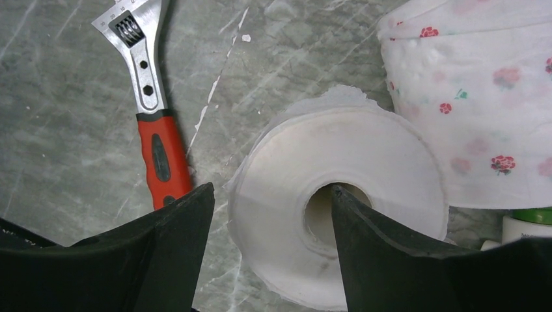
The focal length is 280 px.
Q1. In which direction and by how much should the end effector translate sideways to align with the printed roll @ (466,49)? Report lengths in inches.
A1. 3.7 in right

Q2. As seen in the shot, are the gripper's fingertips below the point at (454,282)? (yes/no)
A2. no

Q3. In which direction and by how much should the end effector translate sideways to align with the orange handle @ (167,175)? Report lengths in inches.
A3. 3.6 in left

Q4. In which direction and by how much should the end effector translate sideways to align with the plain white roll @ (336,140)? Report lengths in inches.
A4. 1.3 in right

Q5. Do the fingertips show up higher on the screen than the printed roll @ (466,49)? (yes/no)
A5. no

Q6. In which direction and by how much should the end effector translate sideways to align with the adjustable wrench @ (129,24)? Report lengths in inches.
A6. 4.5 in left

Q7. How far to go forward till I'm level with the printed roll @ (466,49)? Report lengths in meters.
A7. 0.043 m

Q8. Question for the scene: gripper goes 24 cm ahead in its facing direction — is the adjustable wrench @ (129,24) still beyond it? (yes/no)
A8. no

